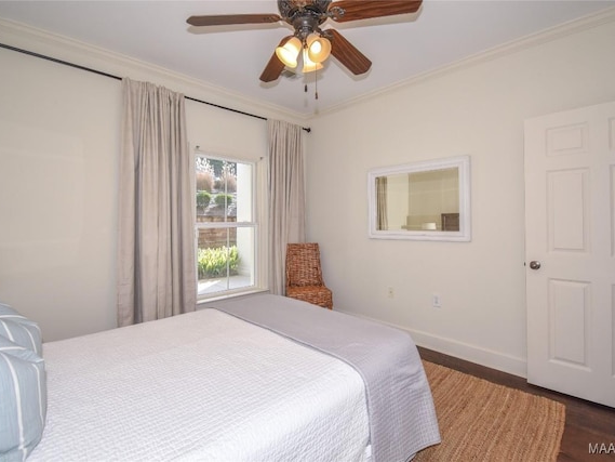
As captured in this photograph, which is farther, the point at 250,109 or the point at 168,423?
the point at 250,109

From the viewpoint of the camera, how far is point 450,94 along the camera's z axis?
282 cm

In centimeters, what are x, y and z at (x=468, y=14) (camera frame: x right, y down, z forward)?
(111, -149, 211)

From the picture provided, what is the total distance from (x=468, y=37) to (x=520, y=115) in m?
0.74

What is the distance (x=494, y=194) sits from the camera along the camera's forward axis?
8.53ft

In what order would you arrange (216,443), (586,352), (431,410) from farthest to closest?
(586,352) → (431,410) → (216,443)

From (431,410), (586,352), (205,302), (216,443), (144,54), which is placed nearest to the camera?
(216,443)

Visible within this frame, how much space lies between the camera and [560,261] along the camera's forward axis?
7.23ft

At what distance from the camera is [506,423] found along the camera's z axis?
188 centimetres

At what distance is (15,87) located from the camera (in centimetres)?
224

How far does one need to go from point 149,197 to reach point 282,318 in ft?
5.45

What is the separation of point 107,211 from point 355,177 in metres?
2.50

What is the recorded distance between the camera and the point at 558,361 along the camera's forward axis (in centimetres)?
222

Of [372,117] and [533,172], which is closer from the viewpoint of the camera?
[533,172]

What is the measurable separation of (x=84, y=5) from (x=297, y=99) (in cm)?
203

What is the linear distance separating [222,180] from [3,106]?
176cm

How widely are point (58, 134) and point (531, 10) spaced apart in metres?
3.52

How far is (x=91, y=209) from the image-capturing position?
2539mm

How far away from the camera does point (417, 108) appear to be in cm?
304

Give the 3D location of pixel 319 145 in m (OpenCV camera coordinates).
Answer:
(0.16, -1.11, 4.02)

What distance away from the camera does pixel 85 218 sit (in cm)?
252

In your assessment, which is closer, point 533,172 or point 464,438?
point 464,438

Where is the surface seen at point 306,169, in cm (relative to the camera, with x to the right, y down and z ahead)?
(-1, -84, 419)
